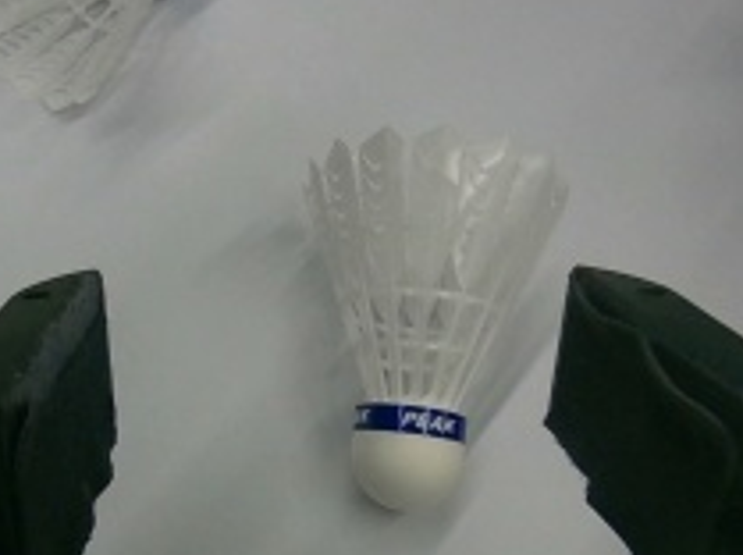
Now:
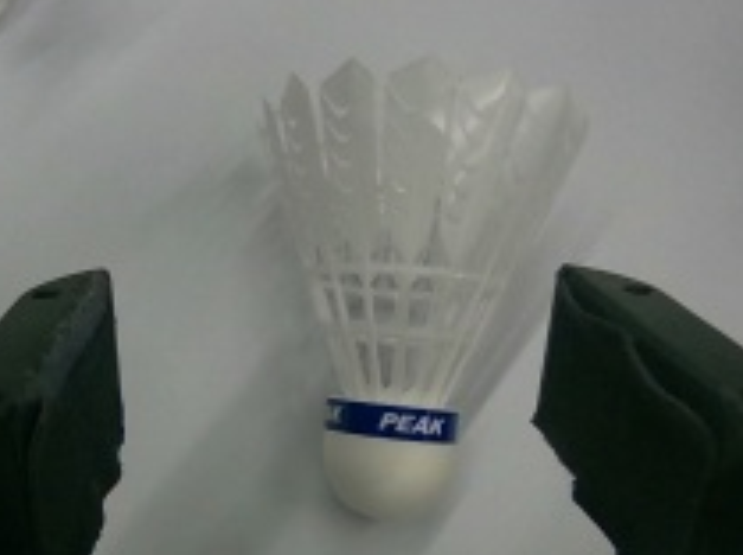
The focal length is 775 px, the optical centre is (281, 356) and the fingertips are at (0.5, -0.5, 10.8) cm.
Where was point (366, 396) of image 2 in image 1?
[390, 398]
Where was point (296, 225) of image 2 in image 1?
[333, 263]
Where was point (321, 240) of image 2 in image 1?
[355, 272]
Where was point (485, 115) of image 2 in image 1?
[489, 172]
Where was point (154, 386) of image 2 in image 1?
[200, 401]
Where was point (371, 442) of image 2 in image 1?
[394, 438]
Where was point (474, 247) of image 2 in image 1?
[481, 278]
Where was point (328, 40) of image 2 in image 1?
[361, 124]
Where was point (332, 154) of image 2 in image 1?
[367, 201]
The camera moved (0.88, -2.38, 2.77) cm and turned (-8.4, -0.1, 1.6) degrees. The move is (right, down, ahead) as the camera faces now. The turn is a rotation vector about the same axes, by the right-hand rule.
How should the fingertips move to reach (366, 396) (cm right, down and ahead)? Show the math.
Same point in image 1: (390, 398)
Lens distortion: small
Without the rotation = (390, 398) rotated by (8.4, 0.1, -1.6) degrees = (391, 281)
Shift in y = 281 − 396 = -115 px
Pixels from centre = 281 − 356 = -75 px
Depth = (focal length × move down − pixels from centre × move ahead) ÷ shift = (775 × (-2.38) − (-75) × 2.77) ÷ (-115) = (-1844.5 − (-207.75)) ÷ (-115) = -1636.75 ÷ (-115) = 14.2 cm
Right of the camera = (x − centre x) × depth ÷ focal length = (366 − 281) × 14.2 ÷ 775 = 1.6 cm
Down from the camera = (y − centre y) × depth ÷ focal length = (396 − 356) × 14.2 ÷ 775 = 0.7 cm
Offset = (right, down, depth) − fingertips = (1.6, 0.7, 14.2) − (0.5, -0.5, 10.8) = (1.1, 1.2, 3.4) cm
Between the fingers? no
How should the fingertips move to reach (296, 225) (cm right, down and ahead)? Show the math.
Same point in image 1: (333, 263)
Lens distortion: small
Without the rotation = (333, 263) rotated by (8.4, 0.1, -1.6) degrees = (332, 143)
Shift in y = 143 − 225 = -82 px
Pixels from centre = 143 − 356 = -213 px
Depth = (focal length × move down − pixels from centre × move ahead) ÷ shift = (775 × (-2.38) − (-213) × 2.77) ÷ (-82) = (-1844.5 − (-590.01)) ÷ (-82) = -1254.49 ÷ (-82) = 15.3 cm
Right of the camera = (x − centre x) × depth ÷ focal length = (296 − 281) × 15.3 ÷ 775 = 0.3 cm
Down from the camera = (y − centre y) × depth ÷ focal length = (225 − 356) × 15.3 ÷ 775 = -2.6 cm
Offset = (right, down, depth) − fingertips = (0.3, -2.6, 15.3) − (0.5, -0.5, 10.8) = (-0.2, -2.1, 4.5) cm
Between the fingers? no
